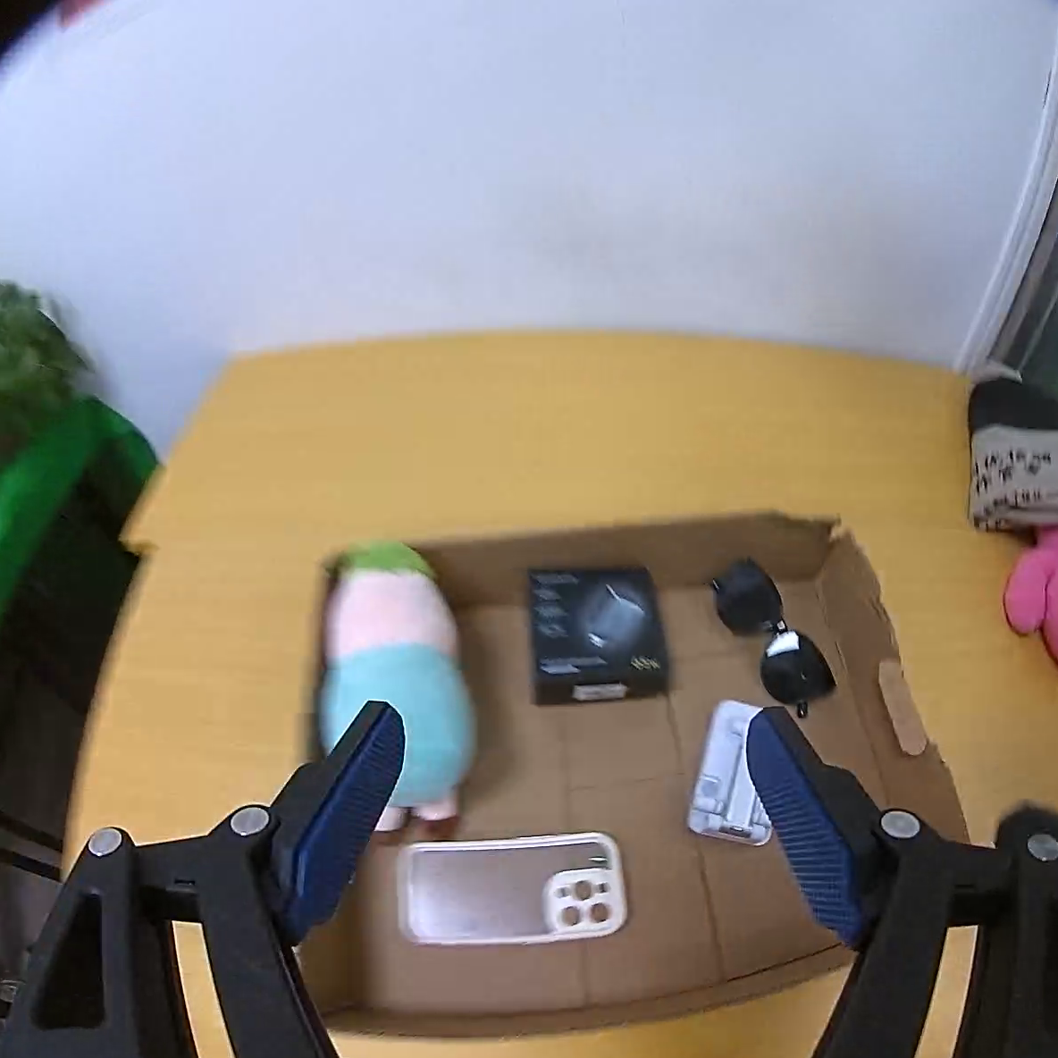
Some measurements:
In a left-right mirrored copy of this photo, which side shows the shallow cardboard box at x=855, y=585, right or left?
left
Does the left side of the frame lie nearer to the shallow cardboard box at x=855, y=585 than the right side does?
no
